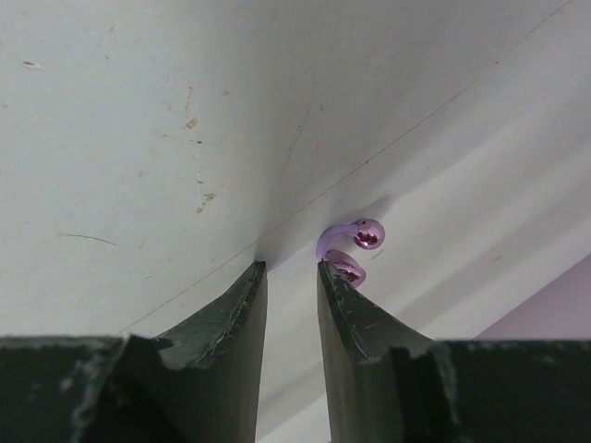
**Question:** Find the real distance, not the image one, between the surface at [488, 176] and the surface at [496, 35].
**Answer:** Measured in 3D, the distance from the surface at [488, 176] to the surface at [496, 35] is 0.086 meters.

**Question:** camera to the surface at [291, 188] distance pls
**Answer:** From where the picture was taken, the surface at [291, 188] is about 0.129 meters away.

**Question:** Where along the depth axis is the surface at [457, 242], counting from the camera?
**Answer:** Looking through the camera, the surface at [457, 242] is about 0.239 meters away.

